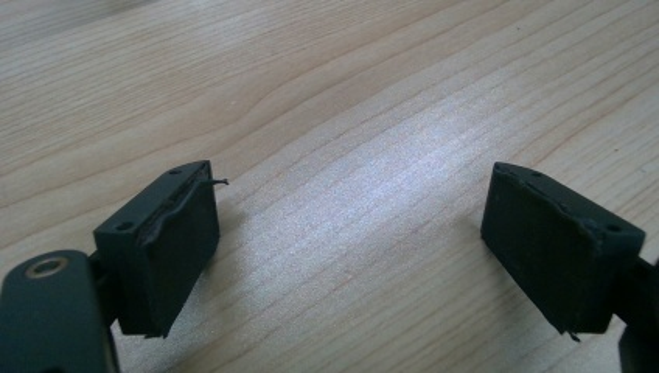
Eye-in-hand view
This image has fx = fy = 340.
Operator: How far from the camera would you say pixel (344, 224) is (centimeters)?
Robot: Approximately 10.4 centimeters.
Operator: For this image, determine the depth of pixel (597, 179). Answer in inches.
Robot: Approximately 4.4 inches.
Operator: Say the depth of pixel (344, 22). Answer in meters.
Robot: Approximately 0.141 meters.
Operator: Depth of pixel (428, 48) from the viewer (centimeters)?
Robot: Approximately 13.5 centimeters.
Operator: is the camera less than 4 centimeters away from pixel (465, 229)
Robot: No.
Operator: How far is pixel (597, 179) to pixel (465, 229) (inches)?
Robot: Approximately 2.0 inches.
